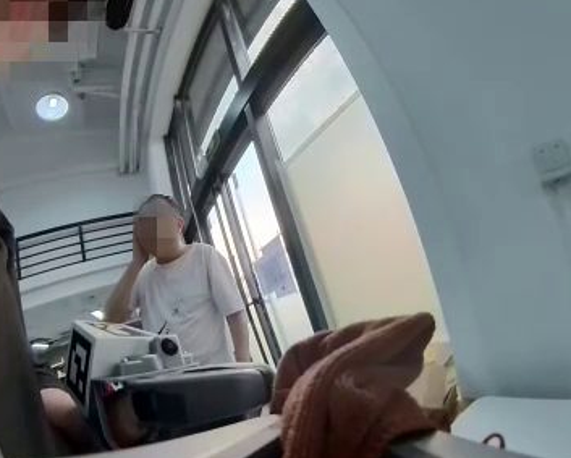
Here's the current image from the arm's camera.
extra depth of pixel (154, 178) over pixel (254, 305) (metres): 1.96
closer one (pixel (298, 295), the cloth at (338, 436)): cloth at (338, 436)
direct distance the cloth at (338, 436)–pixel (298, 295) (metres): 1.56
